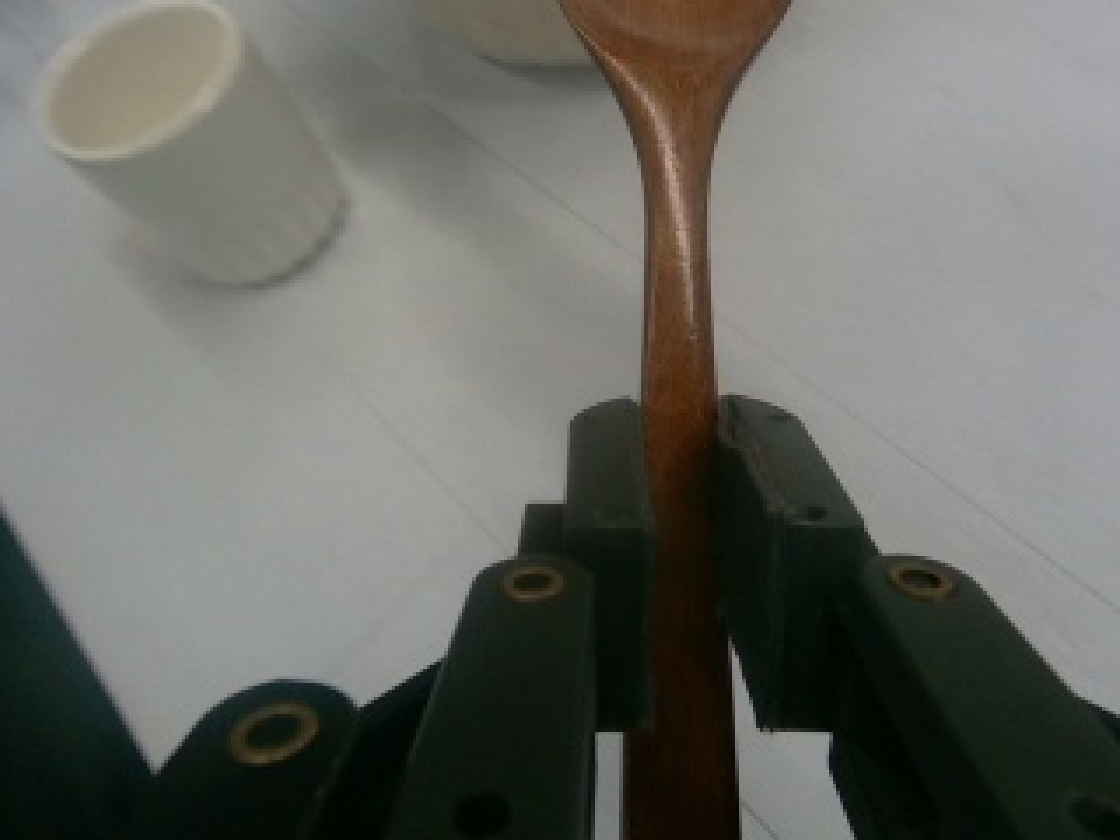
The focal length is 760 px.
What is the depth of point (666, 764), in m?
0.084
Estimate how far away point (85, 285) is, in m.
0.281
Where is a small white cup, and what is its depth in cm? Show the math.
Pixel: (120, 113)
Opposite edges: (129, 209), (268, 70)
Size in the image = √((268 - 129)² + (209 - 70)²) = 197 px
Physical size ≈ 5.7 cm
Depth = focal length · physical size / size in the image = 760 · 5.7 / 197 = 22.0 cm
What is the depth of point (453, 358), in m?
0.240
